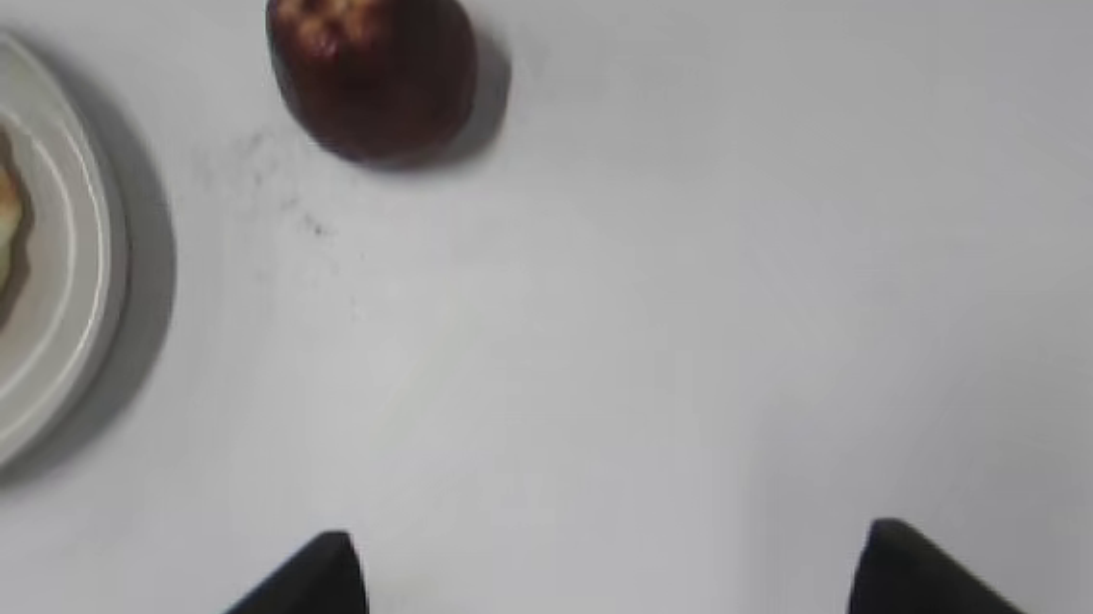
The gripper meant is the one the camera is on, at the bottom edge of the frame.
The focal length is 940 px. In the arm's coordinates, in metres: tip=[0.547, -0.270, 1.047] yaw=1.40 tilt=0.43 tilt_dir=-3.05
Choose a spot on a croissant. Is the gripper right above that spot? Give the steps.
Croissant: at (8, 222)
Where the gripper would land: (674, 465)
Offset right in the picture ≈ -0.246 m
Offset up in the picture ≈ 0.093 m
Picture right, in the arm's axes = (cos(yaw), sin(yaw)) = (cos(1.40), sin(1.40)) = (0.170, 0.985)
Picture up, in the arm's axes = (-sin(yaw), cos(yaw)) = (-0.985, 0.170)
Move = offset right × picture right + offset up × picture up = -0.246 × (0.170, 0.985) + 0.093 × (-0.985, 0.170) = (-0.133, -0.227) m
New position = tip + move = (0.547, -0.270) + (-0.133, -0.227) = (0.414, -0.497) m
Length of the move = √((-0.133)² + (-0.227)²) = 0.263 m
Lined up (within 0.02 m)? 0.263 ≥ 0.02, so no
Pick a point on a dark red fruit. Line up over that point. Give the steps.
Dark red fruit: at (370, 62)
Where the gripper would land: (674, 465)
Offset right in the picture ≈ -0.092 m
Offset up in the picture ≈ 0.132 m
Picture right, in the arm's axes = (cos(yaw), sin(yaw)) = (cos(1.40), sin(1.40)) = (0.170, 0.985)
Picture up, in the arm's axes = (-sin(yaw), cos(yaw)) = (-0.985, 0.170)
Move = offset right × picture right + offset up × picture up = -0.092 × (0.170, 0.985) + 0.132 × (-0.985, 0.170) = (-0.146, -0.068) m
New position = tip + move = (0.547, -0.270) + (-0.146, -0.068) = (0.401, -0.338) m
Length of the move = √((-0.146)² + (-0.068)²) = 0.161 m
Lined up before the move (within 0.02 m)? 0.161 ≥ 0.02, so no
